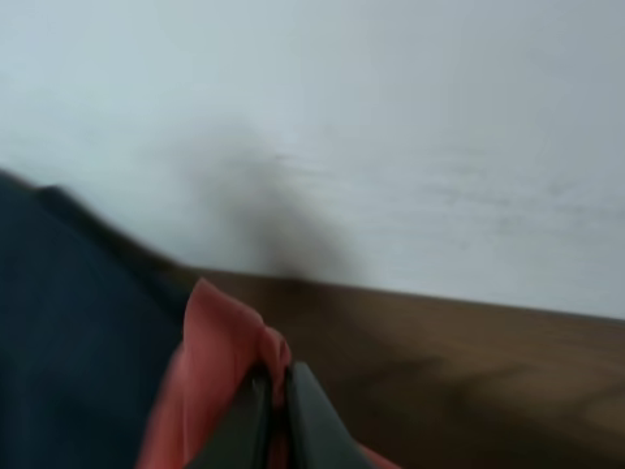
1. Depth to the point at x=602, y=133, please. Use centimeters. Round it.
28
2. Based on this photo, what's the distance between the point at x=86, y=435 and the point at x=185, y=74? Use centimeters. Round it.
21
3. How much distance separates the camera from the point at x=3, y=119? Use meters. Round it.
0.28
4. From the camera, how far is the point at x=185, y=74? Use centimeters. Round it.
25
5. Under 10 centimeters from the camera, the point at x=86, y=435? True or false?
False
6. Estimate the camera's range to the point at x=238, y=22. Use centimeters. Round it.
23
